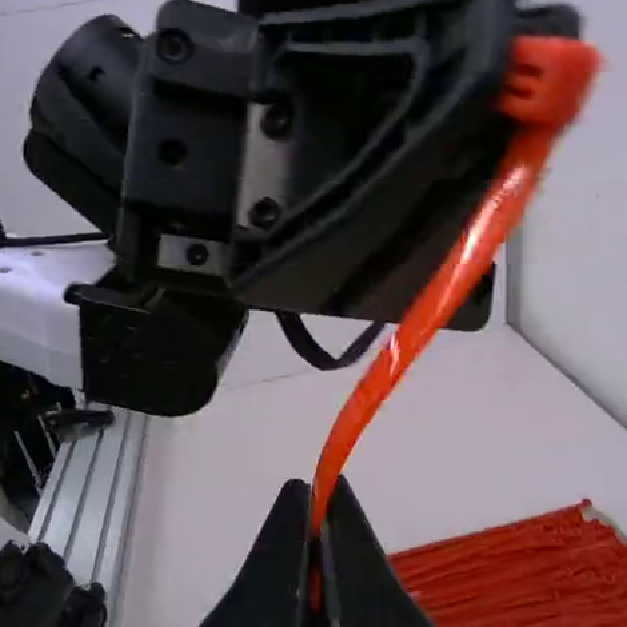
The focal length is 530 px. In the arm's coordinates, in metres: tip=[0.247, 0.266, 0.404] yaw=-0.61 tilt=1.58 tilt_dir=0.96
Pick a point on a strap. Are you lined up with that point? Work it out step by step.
Strap: at (418, 326)
Going straight down, the gripper lands: below the picture
Gap right in the picture: about 0.019 m
Gap up in the picture: about -0.011 m, after correcting for the viewing angle (in raw pixels, the point is above the landing spot)
Picture right, in the arm's axes = (cos(yaw), sin(yaw)) = (cos(-0.61), sin(-0.61)) = (0.820, -0.573)
Picture up, in the arm's axes = (-sin(yaw), cos(yaw)) = (0.573, 0.820)
Move = gap right * picture right + gap up * picture up = 0.019 * (0.820, -0.573) + (-0.011) * (0.573, 0.820) = (0.009, -0.020) m
Target = tip + move = (0.247, 0.266) + (0.009, -0.020) = (0.256, 0.246) m
Length of the move = sqrt(0.009^2 + (-0.020)^2) = 0.022 m
Lined up (within 0.02 m)? 0.022 >= 0.02, so no
